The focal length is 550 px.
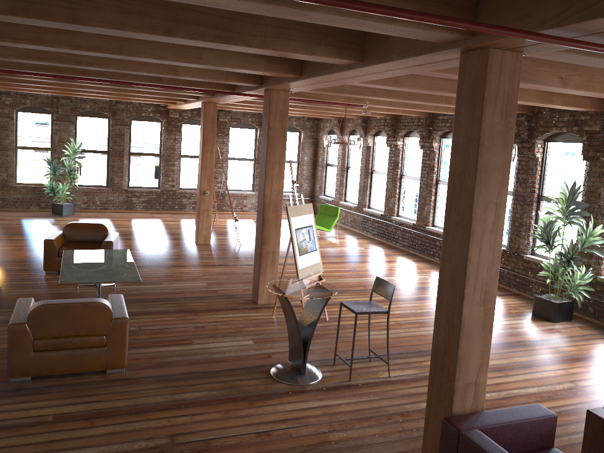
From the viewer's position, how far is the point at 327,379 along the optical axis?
5.66 metres

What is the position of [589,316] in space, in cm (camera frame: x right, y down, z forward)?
(435, 136, 840)

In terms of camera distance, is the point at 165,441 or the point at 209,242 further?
the point at 209,242

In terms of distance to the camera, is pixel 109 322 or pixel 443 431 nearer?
pixel 443 431

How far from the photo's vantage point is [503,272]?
10068 millimetres

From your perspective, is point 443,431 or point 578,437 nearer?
point 443,431

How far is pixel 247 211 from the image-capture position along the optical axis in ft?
57.0

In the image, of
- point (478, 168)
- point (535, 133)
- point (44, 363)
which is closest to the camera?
point (478, 168)

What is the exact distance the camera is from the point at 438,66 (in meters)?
4.46

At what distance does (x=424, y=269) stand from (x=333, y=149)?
706 centimetres

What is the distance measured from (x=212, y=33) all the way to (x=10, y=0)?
142 cm

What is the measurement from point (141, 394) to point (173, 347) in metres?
1.15

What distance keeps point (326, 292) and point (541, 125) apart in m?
5.75

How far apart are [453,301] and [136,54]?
387cm

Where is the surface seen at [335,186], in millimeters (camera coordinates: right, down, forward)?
(1013, -1223, 16596)

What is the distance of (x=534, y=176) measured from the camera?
9438 millimetres

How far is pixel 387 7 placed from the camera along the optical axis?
8.31 feet

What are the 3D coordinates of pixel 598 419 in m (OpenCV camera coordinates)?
(2.16, 1.40, 4.08)

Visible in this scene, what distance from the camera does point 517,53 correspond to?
359 centimetres

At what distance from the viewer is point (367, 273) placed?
1041 centimetres

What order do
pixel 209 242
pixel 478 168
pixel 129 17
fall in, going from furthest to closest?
pixel 209 242 → pixel 129 17 → pixel 478 168

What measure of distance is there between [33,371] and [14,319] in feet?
1.69

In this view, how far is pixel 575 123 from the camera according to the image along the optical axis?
28.0 feet
